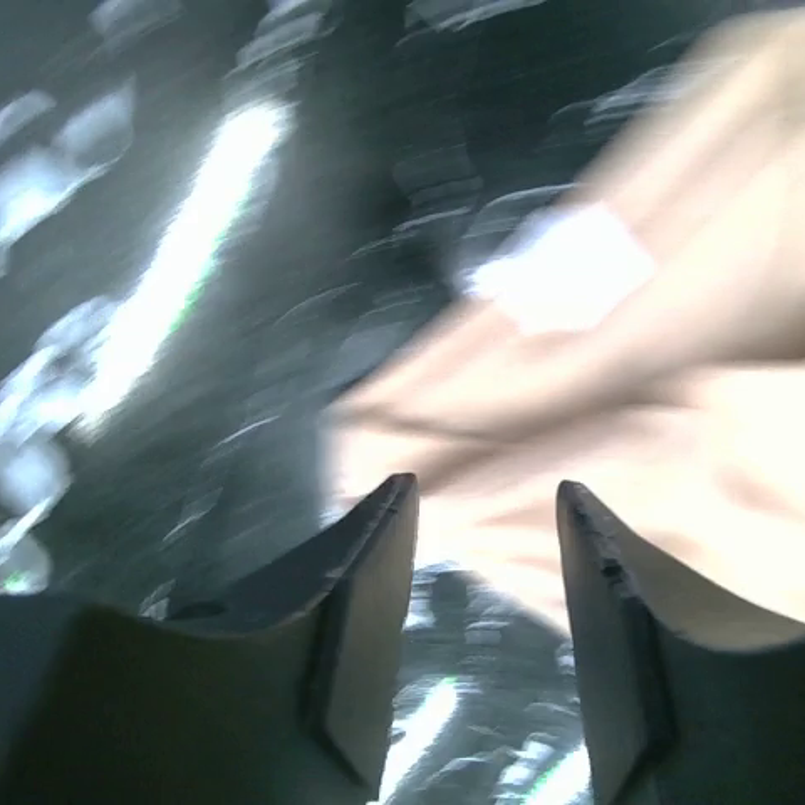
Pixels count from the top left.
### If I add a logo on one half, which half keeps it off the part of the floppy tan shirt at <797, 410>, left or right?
left

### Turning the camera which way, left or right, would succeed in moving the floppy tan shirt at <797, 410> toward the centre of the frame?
right

